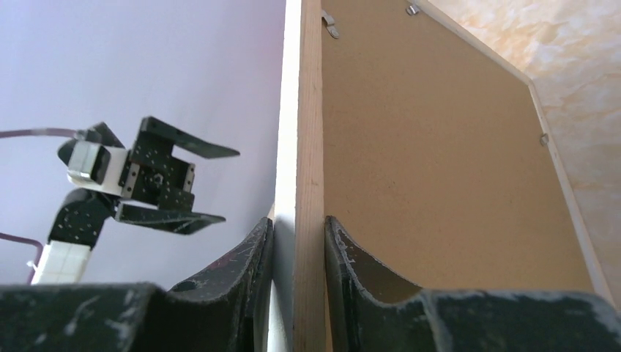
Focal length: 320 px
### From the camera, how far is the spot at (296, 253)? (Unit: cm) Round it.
11

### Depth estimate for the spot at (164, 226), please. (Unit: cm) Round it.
41

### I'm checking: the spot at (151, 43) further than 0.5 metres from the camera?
Yes.

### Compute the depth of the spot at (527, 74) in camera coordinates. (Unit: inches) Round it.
16

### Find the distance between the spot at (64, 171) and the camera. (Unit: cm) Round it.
67

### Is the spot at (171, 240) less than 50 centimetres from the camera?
No.

